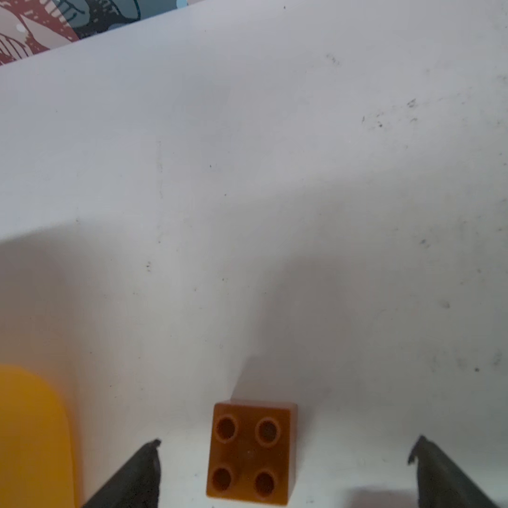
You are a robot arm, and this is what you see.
Q1. What direction, left or right, puts the gripper in line with the brown brick?
A1. left

